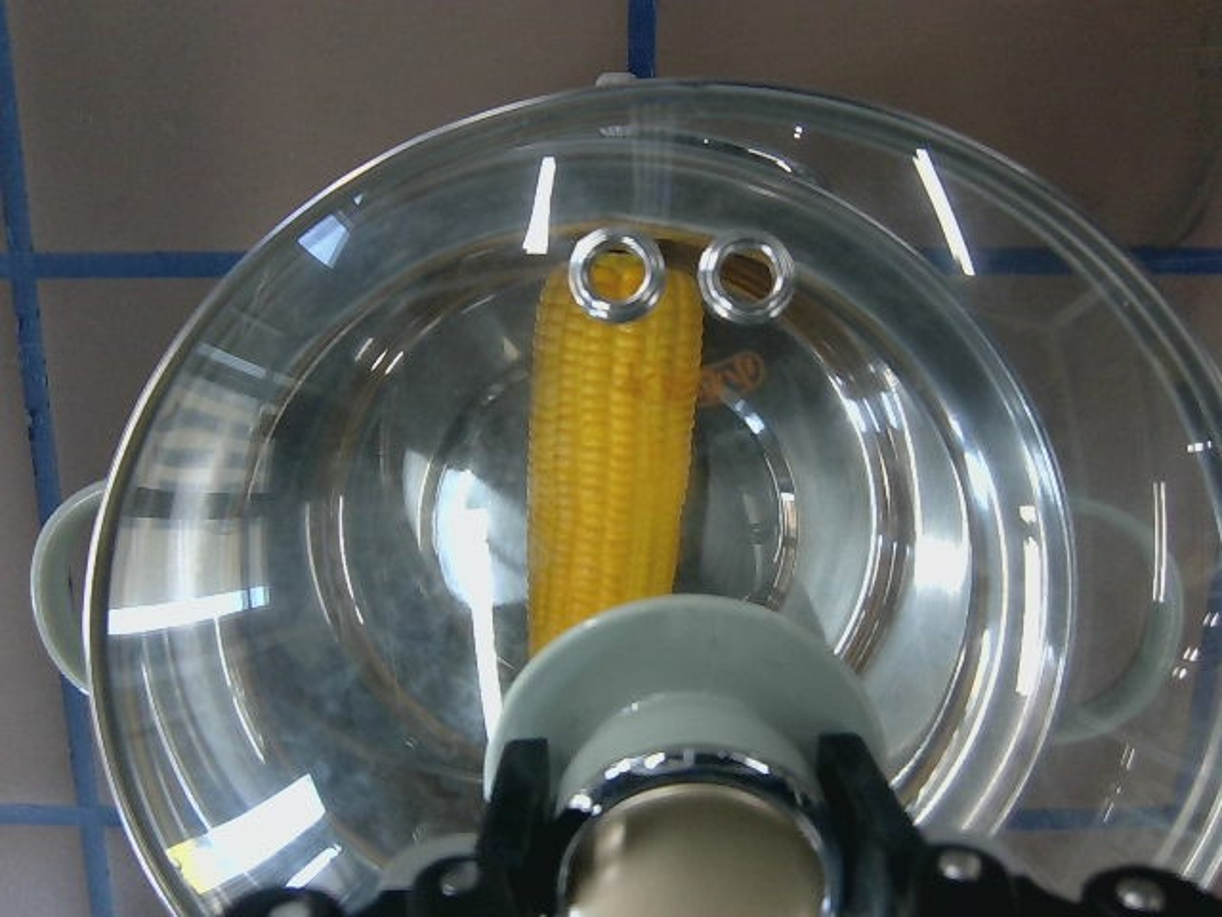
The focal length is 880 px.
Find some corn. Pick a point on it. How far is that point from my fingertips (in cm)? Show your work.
Where the fingertips would meet: at (682, 784), depth ≈ 16.0 cm
Corn: at (613, 400), depth ≈ 25.5 cm
Forward = object depth − fingertip depth = 25.5 − 16.0 = 9.5 cm
Right of the fingertips ≈ -1.3 cm
Down from the fingertips ≈ -7.5 cm
Distance = √(forward² + right² + down²) = √(9.5² + (-1.3)² + (-7.5)²) = 12.2 cm
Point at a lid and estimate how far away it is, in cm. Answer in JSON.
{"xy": [774, 348], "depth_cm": 27.5}
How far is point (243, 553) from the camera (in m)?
0.239
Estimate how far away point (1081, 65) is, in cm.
32.3
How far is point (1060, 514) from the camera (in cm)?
22.4
